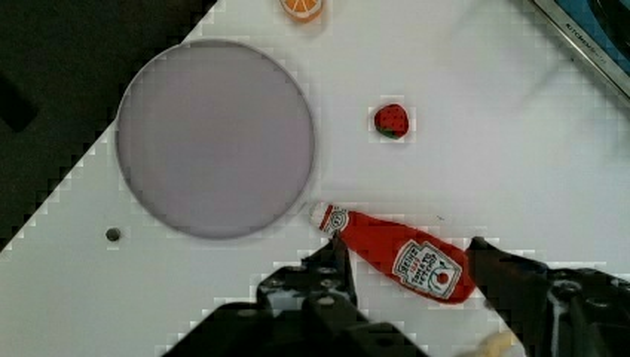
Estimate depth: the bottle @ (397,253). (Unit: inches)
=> around 21.8 inches
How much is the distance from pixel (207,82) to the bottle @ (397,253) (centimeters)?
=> around 30.9 centimeters
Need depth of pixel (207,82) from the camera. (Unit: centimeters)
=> around 55.6 centimeters
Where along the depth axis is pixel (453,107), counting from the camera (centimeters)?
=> around 59.0 centimeters
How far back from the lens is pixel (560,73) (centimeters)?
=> around 59.0 centimeters
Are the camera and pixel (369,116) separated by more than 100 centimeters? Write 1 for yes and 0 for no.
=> 0
